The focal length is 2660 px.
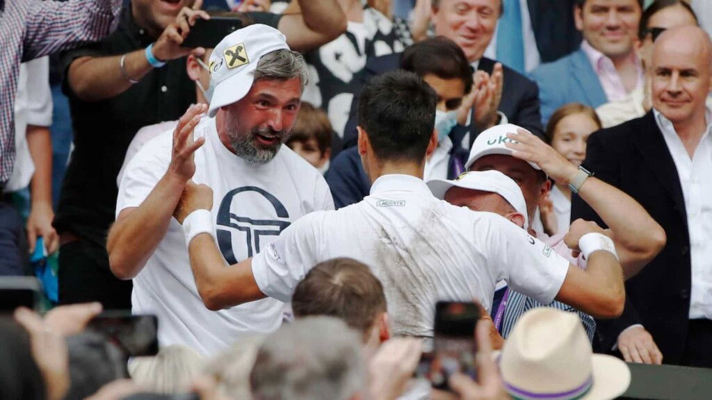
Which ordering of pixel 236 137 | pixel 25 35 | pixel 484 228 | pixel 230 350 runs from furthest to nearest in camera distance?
pixel 25 35
pixel 236 137
pixel 484 228
pixel 230 350

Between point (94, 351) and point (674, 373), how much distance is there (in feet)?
12.4

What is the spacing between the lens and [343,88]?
13.8 metres

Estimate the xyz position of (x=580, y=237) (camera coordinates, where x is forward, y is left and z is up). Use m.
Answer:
(9.30, -0.79, -0.13)

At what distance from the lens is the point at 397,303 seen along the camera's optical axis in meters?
8.32

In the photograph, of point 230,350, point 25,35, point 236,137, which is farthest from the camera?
point 25,35

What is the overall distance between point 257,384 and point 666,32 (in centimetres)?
760

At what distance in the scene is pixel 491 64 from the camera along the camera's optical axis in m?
14.3

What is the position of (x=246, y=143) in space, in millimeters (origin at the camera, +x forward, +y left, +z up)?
(10172, 419, 217)

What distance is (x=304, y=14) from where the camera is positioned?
1284 centimetres

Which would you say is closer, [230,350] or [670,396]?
[230,350]

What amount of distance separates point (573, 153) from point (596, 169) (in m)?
1.68

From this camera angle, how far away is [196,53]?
1200cm

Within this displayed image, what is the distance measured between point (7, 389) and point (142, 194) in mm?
4356

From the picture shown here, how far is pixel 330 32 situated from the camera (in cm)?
1293

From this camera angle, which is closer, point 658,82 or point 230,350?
point 230,350

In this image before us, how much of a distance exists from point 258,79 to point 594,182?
135cm

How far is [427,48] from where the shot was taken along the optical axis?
12656 mm

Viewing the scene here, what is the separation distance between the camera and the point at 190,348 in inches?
367

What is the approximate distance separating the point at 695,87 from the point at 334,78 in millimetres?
2066

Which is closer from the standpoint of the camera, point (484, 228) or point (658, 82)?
point (484, 228)

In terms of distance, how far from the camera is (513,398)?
7305 mm

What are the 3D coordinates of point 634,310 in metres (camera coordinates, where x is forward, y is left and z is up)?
(12.16, -1.27, -0.50)
